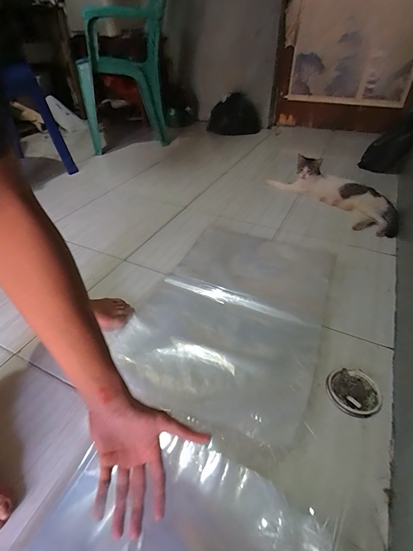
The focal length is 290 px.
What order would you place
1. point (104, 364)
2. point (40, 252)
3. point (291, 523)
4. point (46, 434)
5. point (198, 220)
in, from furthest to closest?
point (198, 220) > point (46, 434) > point (291, 523) > point (104, 364) > point (40, 252)

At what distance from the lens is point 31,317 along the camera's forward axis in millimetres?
307

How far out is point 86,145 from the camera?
2179 millimetres

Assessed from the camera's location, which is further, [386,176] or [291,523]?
[386,176]

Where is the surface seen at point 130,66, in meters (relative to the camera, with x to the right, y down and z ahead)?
(-0.400, -1.100, 1.542)

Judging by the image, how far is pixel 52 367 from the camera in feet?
2.12

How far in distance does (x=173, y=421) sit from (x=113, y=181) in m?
1.53

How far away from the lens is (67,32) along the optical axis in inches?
73.53

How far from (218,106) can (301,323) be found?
181.3 cm

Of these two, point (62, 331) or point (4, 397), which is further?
point (4, 397)

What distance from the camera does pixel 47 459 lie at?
20.97 inches

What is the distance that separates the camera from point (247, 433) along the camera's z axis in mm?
532

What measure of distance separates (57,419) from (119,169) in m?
1.41

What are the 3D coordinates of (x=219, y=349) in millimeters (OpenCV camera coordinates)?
(31, 171, 678)

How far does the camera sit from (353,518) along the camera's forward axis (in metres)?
0.44

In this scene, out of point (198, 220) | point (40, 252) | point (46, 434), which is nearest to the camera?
point (40, 252)

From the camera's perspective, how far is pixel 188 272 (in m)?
0.89

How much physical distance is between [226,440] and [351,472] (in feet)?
0.69

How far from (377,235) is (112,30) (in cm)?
194.0

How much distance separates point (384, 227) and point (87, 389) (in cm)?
106.5

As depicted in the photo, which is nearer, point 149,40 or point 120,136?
point 149,40

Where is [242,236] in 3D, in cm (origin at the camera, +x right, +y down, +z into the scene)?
(13.3, -14.2, 107.1)

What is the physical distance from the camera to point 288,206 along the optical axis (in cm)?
127.9
